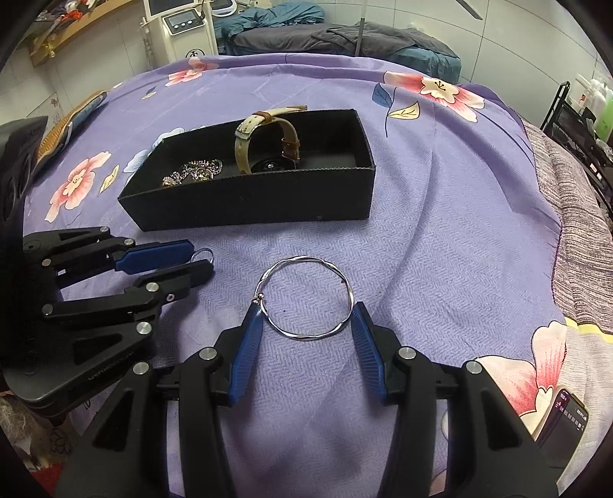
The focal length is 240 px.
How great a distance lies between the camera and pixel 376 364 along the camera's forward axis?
7.3cm

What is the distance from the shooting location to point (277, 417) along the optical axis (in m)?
0.091

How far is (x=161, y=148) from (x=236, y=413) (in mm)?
237

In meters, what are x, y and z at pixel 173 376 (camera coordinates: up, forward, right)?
(-0.047, 0.066, -0.048)

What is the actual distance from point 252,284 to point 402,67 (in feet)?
1.522

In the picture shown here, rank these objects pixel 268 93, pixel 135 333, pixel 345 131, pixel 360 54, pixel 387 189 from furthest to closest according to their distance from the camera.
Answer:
pixel 360 54, pixel 268 93, pixel 345 131, pixel 387 189, pixel 135 333

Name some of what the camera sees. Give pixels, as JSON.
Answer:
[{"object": "bangle", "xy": [306, 298]}]

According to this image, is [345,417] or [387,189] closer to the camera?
[345,417]

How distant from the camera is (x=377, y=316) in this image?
11.5 centimetres

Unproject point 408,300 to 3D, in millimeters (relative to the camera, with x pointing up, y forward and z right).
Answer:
(-28, 115, 55)

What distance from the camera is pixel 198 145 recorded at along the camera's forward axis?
0.663 feet

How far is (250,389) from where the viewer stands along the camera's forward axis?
0.101m

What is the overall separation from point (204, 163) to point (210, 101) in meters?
0.215

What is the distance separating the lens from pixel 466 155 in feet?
0.621

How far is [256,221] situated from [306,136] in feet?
0.315

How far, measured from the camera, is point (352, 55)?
0.614 m

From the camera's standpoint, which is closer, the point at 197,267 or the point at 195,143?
the point at 197,267

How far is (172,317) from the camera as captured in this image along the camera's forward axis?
0.418 feet
